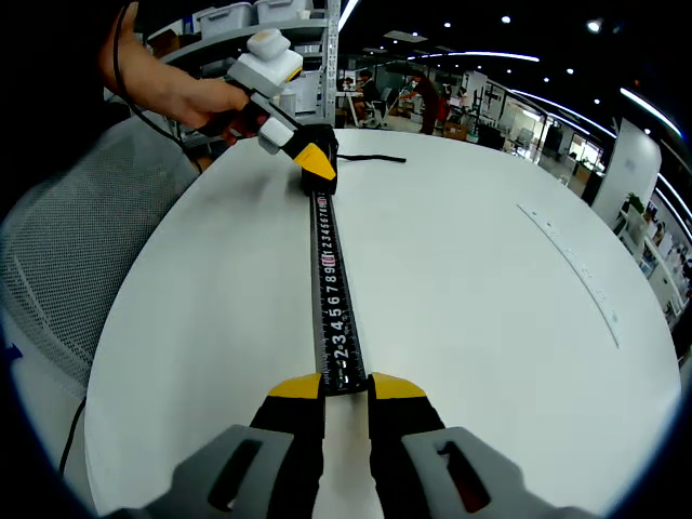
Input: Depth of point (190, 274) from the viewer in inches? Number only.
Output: 6.8
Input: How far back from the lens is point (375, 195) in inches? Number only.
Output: 10.9
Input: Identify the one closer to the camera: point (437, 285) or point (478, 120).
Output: point (437, 285)
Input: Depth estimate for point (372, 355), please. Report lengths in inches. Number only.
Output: 5.3
